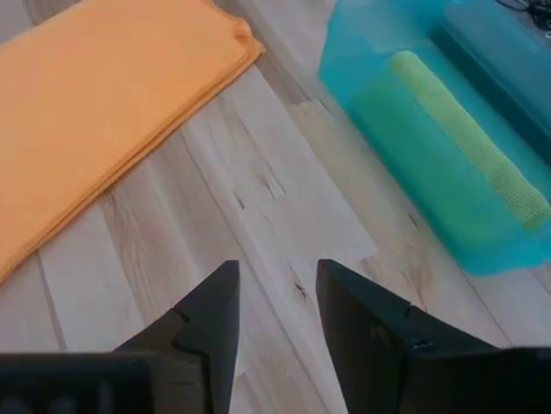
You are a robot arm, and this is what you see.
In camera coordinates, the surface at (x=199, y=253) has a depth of 25 centimetres.
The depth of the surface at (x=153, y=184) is 26 centimetres.
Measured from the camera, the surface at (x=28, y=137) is 25 centimetres away.
